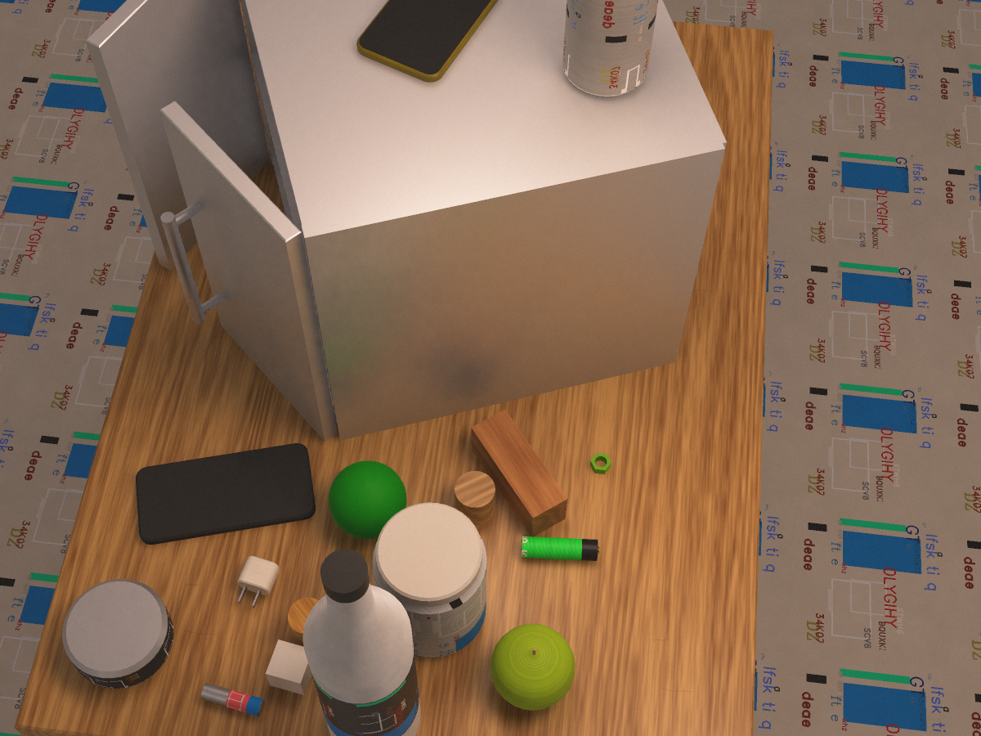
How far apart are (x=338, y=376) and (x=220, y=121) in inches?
11.69

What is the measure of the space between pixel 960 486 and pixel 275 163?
49.43 inches

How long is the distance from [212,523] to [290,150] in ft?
1.17

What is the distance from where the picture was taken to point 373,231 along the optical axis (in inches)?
41.07

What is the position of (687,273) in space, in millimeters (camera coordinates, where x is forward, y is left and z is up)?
(1210, -166, 79)

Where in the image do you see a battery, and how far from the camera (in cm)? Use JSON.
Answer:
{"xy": [232, 699], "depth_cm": 115.9}

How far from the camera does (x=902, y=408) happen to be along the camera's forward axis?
225.9 cm

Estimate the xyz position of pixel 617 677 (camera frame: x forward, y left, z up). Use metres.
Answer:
(1.185, -0.105, -0.254)

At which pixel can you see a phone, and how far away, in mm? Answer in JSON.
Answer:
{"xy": [224, 493], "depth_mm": 1258}

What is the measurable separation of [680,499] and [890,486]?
1024 millimetres

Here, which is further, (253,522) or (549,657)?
(253,522)

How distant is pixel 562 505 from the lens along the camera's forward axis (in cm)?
122.7

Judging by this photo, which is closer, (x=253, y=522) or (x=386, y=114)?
(x=386, y=114)

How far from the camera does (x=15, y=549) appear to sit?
2.13 meters

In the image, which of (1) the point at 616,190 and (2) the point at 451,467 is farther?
(2) the point at 451,467

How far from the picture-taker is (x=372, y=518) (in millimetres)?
1198

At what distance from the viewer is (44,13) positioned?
8.767 ft

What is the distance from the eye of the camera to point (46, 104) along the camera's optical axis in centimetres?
256.1

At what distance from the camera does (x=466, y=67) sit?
1.11 metres
